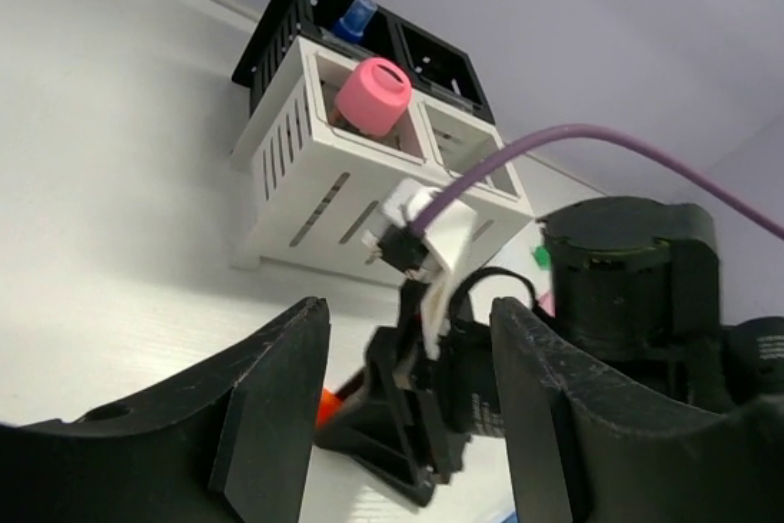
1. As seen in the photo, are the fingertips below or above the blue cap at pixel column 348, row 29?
below
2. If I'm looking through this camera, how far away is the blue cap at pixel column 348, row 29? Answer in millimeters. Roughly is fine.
423
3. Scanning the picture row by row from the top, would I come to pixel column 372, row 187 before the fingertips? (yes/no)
yes
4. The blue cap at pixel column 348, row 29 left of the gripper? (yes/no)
yes
